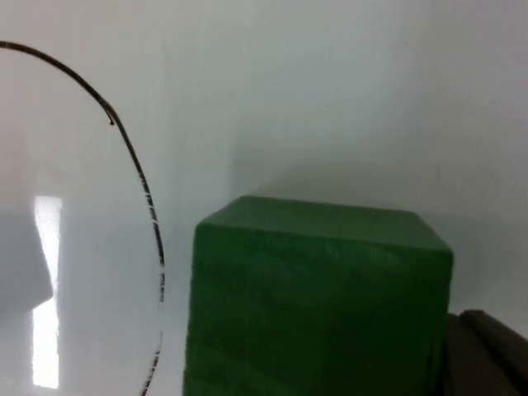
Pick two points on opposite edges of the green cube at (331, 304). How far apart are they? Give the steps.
Real size ~ 4.8 cm
Opposite edges: (192, 294), (445, 313)
Apparent size = sqrt((445 - 192)**2 + (313 - 294)**2) = 254 px
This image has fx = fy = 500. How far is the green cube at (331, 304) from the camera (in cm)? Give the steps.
Depth = focal length * real size / apparent size = 500 * 4.8 / 254 = 9.4 cm
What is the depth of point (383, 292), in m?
0.094
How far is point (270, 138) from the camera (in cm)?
14.5
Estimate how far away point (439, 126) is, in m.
0.137
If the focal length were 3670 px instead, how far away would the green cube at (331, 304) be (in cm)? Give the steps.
Depth = focal length * real size / apparent size = 3670 * 4.8 / 254 = 69.4 cm
